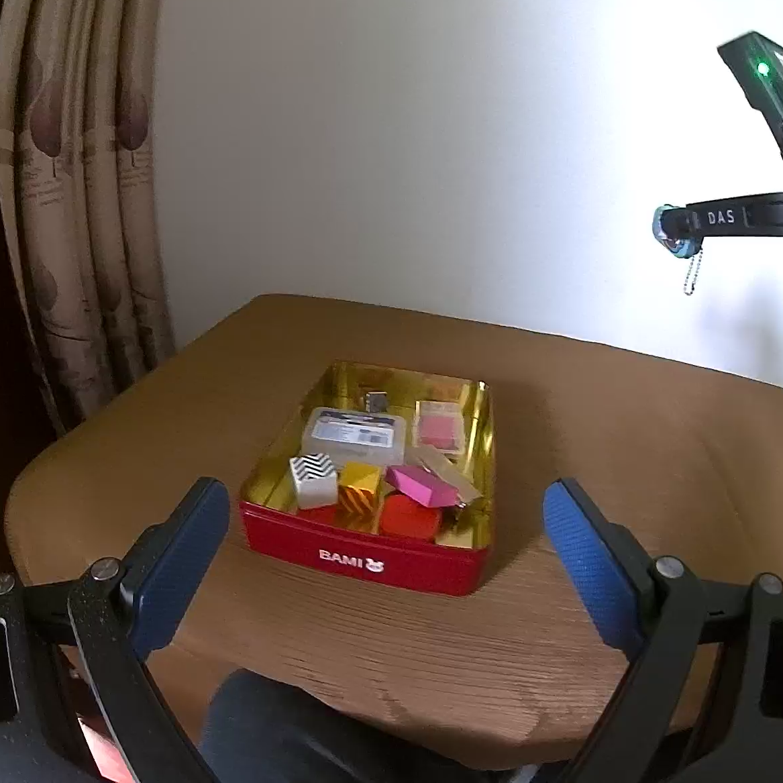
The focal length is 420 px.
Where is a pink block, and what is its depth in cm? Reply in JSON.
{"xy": [417, 484], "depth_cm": 32.3}
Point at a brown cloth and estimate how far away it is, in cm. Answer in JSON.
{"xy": [708, 463], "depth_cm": 41.9}
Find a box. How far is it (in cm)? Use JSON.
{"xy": [339, 542], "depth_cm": 25.8}
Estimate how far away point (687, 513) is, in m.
0.347
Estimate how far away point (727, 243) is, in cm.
49.3
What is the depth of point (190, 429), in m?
0.414
